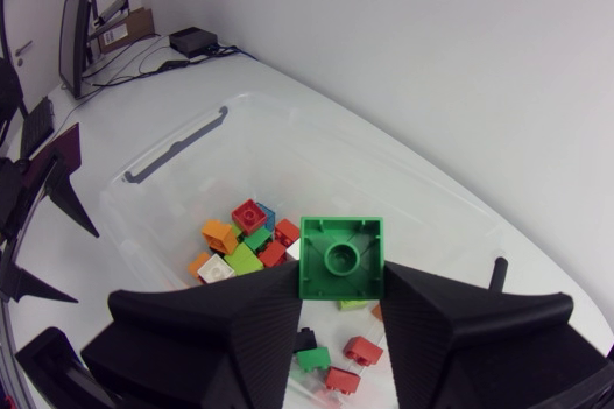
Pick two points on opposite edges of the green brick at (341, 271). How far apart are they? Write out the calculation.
Actual size ≈ 3.2 cm
Opposite edges: (341, 218), (341, 300)
Size in the image = 300 - 218 = 82 px
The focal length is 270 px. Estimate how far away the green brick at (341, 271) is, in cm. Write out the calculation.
Distance = focal length × actual size / size in the image = 270 × 3.2 / 82 = 10.5 cm
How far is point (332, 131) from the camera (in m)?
0.219
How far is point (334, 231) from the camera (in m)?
0.106
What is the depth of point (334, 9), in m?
0.448
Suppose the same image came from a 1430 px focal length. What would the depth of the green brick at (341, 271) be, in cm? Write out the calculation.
Distance = focal length × actual size / size in the image = 1430 × 3.2 / 82 = 55.8 cm
